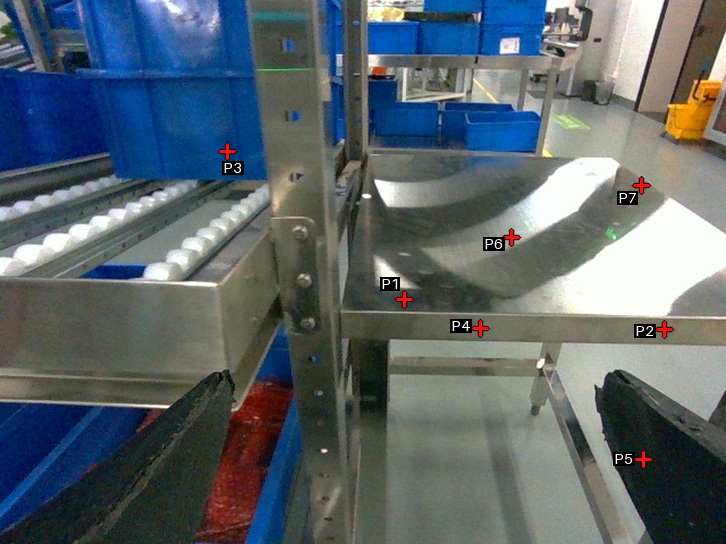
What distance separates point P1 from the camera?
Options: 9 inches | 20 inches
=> 20 inches
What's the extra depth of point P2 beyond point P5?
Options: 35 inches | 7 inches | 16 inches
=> 16 inches
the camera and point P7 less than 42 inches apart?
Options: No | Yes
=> Yes
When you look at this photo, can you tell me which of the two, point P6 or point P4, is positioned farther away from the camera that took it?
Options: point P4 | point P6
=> point P6
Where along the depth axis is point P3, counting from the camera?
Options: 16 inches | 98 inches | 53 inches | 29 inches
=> 29 inches
